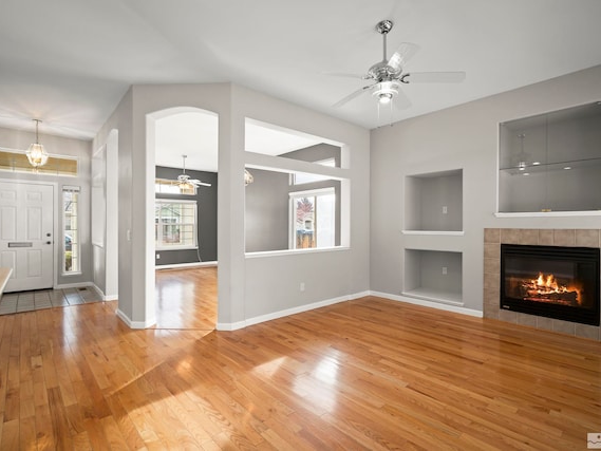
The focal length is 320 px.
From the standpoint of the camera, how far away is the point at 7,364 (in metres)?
3.05

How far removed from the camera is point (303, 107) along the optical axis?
4.71m

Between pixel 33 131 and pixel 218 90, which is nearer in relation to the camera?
pixel 218 90

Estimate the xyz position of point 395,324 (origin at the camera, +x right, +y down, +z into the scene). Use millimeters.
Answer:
(1234, 1283, 4068)

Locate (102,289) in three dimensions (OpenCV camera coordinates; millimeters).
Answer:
(-3406, 1115, 5668)

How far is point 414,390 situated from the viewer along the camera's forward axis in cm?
246

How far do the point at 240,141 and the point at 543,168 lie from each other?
154 inches

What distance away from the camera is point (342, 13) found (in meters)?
2.63

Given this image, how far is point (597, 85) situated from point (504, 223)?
1794 mm

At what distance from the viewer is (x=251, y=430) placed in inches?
79.9

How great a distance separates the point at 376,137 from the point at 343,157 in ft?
2.48

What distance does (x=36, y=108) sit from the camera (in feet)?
16.2

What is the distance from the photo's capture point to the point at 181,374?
2.81 meters

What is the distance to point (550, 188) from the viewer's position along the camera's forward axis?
4.01 m

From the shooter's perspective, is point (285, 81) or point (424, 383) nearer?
point (424, 383)

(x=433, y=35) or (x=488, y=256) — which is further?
(x=488, y=256)

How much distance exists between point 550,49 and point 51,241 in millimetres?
8209

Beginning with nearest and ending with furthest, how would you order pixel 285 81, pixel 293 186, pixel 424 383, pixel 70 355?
pixel 424 383, pixel 70 355, pixel 285 81, pixel 293 186

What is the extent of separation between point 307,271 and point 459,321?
2.20 metres

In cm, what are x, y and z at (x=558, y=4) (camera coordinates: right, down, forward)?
(207, -177, 247)

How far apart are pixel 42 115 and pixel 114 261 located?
2555mm

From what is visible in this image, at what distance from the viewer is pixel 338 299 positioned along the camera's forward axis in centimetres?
522

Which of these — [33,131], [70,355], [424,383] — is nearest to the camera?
[424,383]
